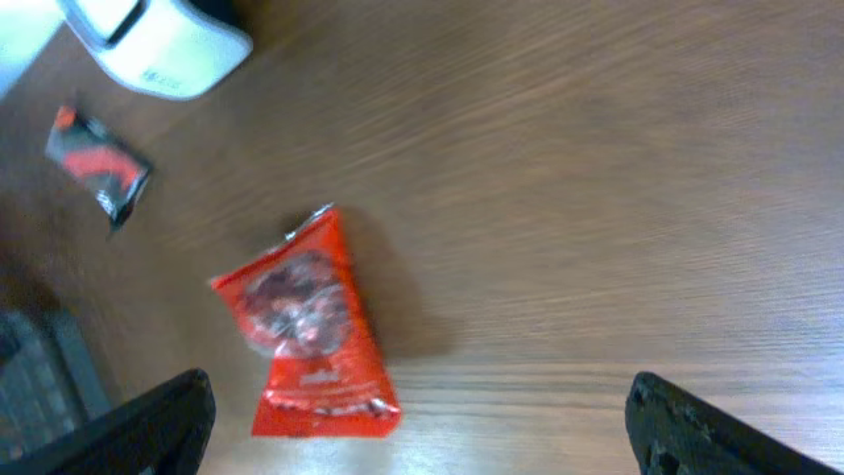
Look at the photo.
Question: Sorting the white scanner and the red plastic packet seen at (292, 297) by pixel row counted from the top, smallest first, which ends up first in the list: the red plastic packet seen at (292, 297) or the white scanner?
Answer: the white scanner

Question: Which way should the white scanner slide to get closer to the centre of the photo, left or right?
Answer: right

